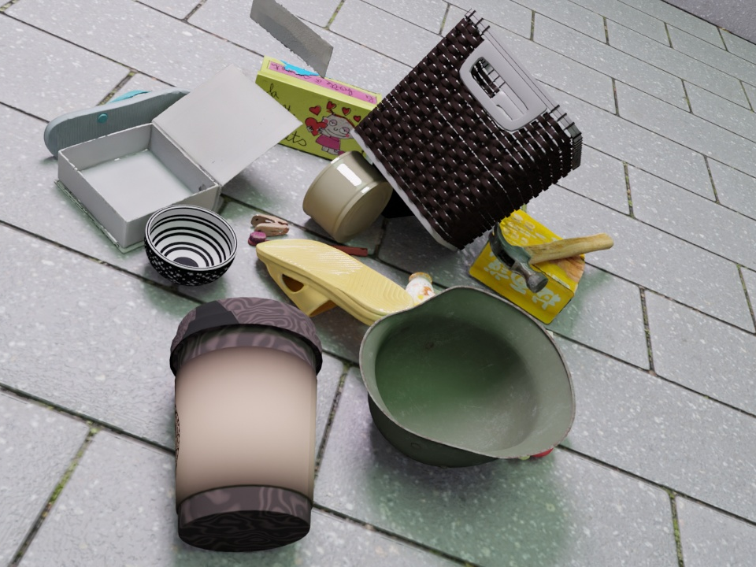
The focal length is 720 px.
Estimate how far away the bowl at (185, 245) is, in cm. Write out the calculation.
Edge pixels: (144, 245), (237, 245)
Physical size ≈ 12.5 cm
Apparent size = 237 - 144 = 93 px
Distance from the camera = focal length × physical size / apparent size = 720 × 12.5 / 93 = 96.8 cm
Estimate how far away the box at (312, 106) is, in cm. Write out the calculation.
Edge pixels: (257, 72), (370, 111)
Physical size ≈ 20.8 cm
Apparent size = √((370 - 257)² + (111 - 72)²) = 120 px
Distance from the camera = focal length × physical size / apparent size = 720 × 20.8 / 120 = 124.8 cm
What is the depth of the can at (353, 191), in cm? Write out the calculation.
Edge pixels: (375, 167), (320, 226)
Physical size ≈ 12.5 cm
Apparent size = √((375 - 320)² + (226 - 167)²) = 81 px
Distance from the camera = focal length × physical size / apparent size = 720 × 12.5 / 81 = 111.1 cm
